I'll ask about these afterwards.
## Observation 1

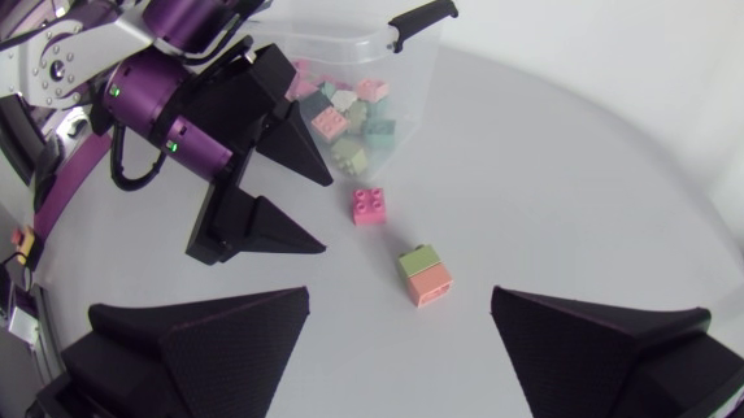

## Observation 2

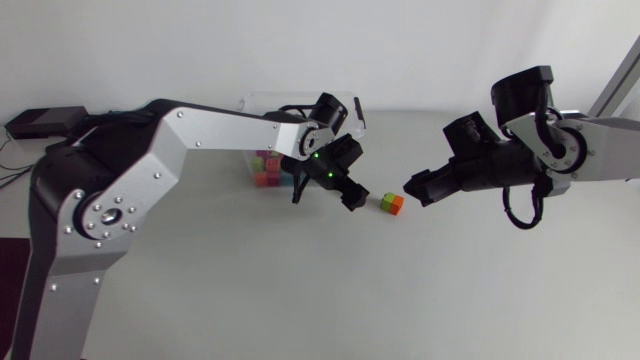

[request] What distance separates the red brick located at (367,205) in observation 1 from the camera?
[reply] ~289 millimetres
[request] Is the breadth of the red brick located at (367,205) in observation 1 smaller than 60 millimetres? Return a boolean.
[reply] True
